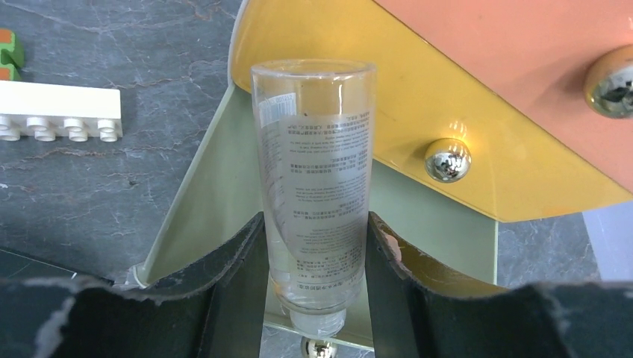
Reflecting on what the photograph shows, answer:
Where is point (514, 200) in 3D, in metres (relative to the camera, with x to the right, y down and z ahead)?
(0.120, 0.013, 0.199)

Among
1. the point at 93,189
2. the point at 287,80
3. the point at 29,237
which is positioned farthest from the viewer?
the point at 93,189

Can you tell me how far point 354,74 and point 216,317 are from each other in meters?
0.076

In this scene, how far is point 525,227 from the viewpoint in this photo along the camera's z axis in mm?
418

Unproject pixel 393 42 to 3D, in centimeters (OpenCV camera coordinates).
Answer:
(2.5, -4.9, 11.5)

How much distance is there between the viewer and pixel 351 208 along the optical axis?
0.119m

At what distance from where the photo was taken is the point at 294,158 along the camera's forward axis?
106 mm

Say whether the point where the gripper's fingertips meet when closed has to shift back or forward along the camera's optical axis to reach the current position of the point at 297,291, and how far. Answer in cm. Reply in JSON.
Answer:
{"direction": "back", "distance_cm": 1.9}

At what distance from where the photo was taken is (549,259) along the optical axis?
42.7 cm

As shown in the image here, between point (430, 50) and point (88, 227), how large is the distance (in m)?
0.212

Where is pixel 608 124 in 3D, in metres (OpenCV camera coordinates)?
(0.114, -0.022, 0.127)

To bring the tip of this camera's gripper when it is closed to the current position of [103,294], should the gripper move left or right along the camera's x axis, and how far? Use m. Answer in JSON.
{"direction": "left", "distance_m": 0.023}

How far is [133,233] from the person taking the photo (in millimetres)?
206

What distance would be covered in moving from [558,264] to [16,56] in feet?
1.939

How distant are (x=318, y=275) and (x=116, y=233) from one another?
5.86 inches

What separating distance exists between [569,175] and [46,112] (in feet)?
0.920

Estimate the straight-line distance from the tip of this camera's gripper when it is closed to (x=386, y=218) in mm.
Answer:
140

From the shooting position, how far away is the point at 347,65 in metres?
0.111

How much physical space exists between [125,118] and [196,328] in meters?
0.212

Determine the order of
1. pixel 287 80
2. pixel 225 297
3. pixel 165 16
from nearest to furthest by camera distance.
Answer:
pixel 225 297, pixel 287 80, pixel 165 16

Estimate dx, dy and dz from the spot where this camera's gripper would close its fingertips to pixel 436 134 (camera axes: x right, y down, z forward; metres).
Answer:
(0.057, -0.040, 0.006)

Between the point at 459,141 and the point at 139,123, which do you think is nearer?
the point at 459,141

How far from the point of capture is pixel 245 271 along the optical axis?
0.296ft

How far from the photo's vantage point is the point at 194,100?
248mm

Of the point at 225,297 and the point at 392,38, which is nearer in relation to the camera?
the point at 225,297

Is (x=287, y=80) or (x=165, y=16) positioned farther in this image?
(x=165, y=16)

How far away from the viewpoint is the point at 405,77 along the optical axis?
0.127 meters
